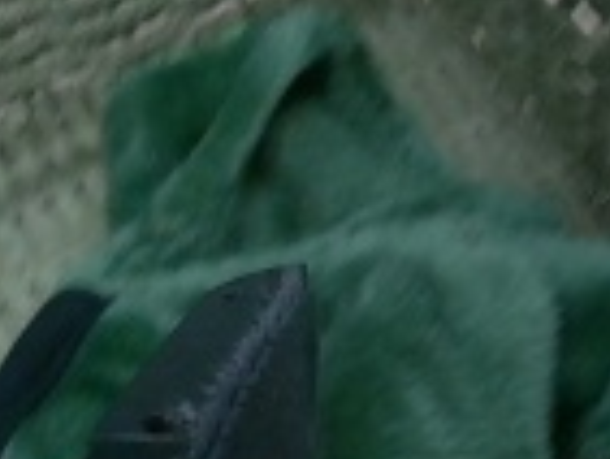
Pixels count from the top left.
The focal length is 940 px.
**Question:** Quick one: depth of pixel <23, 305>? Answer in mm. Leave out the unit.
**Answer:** 280

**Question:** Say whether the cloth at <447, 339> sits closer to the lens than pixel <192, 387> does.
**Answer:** No

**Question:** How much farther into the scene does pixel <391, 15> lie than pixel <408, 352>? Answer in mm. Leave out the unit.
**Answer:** 140

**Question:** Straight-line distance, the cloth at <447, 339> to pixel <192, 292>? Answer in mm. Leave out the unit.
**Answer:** 59

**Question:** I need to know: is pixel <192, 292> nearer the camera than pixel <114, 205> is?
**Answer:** Yes

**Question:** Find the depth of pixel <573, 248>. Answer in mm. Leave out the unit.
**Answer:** 181

